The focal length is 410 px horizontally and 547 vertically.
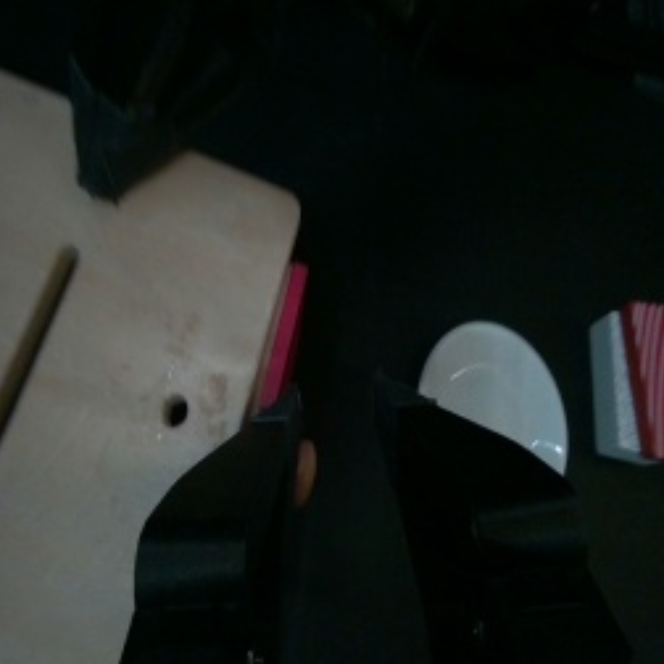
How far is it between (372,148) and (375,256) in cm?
6.5

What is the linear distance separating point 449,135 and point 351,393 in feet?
0.562

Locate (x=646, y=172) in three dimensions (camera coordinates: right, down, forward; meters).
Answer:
(0.256, -0.097, 0.334)

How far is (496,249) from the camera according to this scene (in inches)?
11.78

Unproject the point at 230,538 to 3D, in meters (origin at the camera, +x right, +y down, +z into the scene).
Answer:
(-0.017, 0.027, 0.070)

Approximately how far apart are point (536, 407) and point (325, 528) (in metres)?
0.146

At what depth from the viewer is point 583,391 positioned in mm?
282

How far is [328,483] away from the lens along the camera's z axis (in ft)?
0.809

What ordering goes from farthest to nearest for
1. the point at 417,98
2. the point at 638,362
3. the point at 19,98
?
1. the point at 417,98
2. the point at 638,362
3. the point at 19,98

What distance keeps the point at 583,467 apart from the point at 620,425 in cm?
3.1

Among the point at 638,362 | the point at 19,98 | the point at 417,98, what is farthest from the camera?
the point at 417,98

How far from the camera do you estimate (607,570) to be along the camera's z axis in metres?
0.256

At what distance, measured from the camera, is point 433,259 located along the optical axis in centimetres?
29.1

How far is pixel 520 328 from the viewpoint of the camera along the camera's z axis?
0.942 ft

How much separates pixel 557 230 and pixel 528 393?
105mm

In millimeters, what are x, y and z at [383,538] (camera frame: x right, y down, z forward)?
(30, 92, 244)

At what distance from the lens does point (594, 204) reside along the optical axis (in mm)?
320

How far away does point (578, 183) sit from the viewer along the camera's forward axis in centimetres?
32.2

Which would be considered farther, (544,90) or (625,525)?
(544,90)

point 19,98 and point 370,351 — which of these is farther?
point 370,351

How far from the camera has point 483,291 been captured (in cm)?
29.0

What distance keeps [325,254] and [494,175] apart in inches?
5.55

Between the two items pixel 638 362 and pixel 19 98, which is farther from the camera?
pixel 638 362
